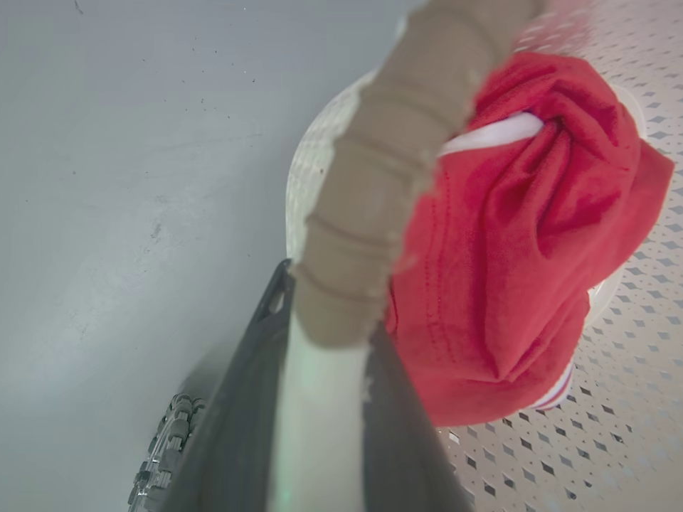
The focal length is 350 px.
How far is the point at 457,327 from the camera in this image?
14.0 centimetres

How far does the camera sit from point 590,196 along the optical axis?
0.442 ft

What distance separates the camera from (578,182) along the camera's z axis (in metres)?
0.131

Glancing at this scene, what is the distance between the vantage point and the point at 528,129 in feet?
0.430

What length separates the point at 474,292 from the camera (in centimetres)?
13.7

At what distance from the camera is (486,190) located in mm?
132

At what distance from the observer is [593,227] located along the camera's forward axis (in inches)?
5.20
